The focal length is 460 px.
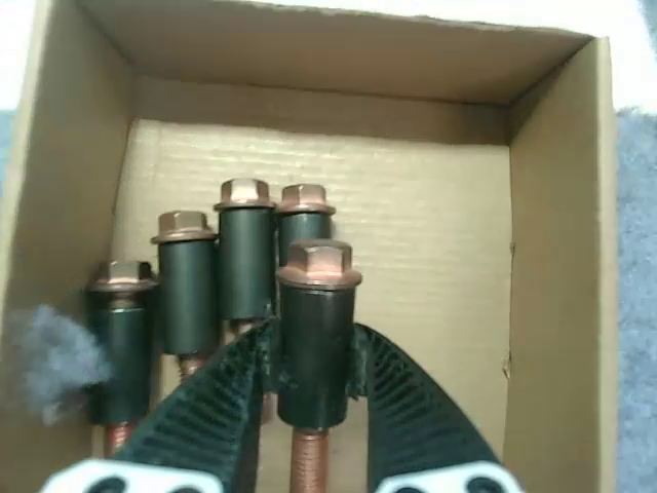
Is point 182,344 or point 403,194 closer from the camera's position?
point 182,344

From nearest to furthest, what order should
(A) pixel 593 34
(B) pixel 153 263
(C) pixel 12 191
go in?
(C) pixel 12 191 < (A) pixel 593 34 < (B) pixel 153 263

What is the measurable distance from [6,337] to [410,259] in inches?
4.75

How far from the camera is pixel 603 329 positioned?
12.1 cm

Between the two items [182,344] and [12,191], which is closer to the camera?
[12,191]

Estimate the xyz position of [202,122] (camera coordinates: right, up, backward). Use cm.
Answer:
(-4.9, 4.5, -16.7)

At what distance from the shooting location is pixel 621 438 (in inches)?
6.68

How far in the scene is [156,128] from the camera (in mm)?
166

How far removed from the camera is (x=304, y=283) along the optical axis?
105mm

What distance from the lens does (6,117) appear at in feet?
0.535

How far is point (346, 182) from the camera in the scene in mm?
169

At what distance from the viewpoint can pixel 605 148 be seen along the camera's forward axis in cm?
12.6

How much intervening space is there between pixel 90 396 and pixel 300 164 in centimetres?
10.1

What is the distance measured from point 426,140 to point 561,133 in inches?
1.85

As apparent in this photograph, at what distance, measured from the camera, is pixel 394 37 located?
0.134m

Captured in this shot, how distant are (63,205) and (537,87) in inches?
5.94

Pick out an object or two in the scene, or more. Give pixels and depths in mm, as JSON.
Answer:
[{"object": "sleeved bolt", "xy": [316, 340], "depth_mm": 106}, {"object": "box", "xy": [554, 258], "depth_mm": 143}]

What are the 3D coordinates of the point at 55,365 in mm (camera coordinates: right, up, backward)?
(-70, -29, -114)
